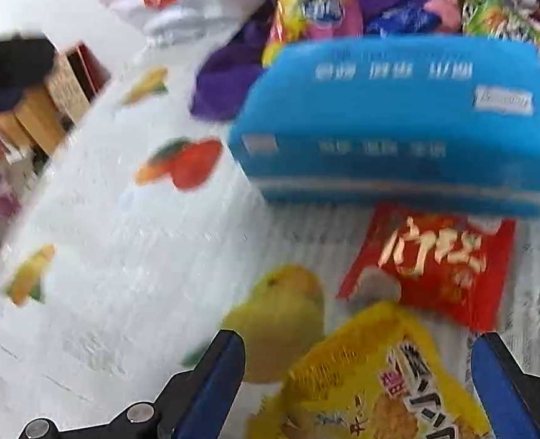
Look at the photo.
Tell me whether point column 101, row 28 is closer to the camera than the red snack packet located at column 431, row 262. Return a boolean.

False

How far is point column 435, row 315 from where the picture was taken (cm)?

About 15.0 centimetres.

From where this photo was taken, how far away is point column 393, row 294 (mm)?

153 millimetres or so.

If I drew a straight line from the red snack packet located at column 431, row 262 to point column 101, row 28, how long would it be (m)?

0.809 metres

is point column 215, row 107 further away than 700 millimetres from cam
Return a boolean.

False

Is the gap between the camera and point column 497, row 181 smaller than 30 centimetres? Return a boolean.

True

